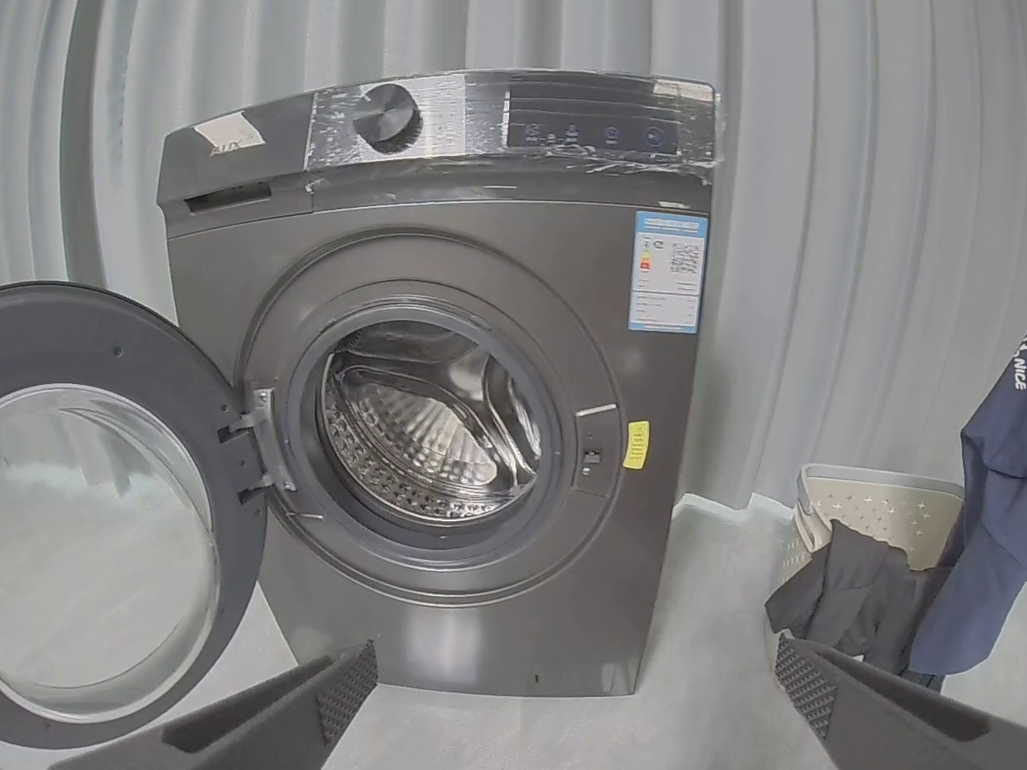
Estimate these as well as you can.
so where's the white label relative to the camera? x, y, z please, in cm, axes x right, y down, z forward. 9.4, -17.3, 37.0
